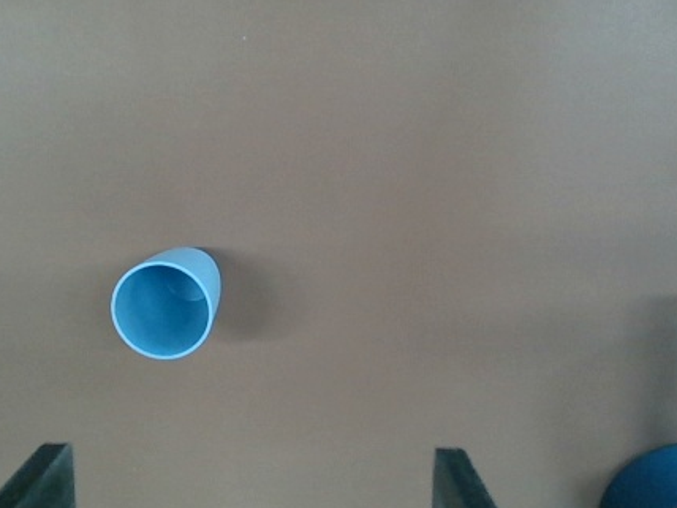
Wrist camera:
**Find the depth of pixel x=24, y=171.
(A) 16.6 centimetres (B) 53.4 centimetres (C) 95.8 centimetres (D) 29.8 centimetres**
B

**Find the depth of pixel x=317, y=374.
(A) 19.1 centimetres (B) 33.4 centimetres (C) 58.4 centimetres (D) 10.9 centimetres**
C

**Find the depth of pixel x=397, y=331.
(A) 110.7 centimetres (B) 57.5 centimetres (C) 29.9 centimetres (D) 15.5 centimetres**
B

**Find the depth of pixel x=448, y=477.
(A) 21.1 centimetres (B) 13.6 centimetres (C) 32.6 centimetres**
B

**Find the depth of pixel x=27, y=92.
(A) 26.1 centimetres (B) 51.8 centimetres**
B

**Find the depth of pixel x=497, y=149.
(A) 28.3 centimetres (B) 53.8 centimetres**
B

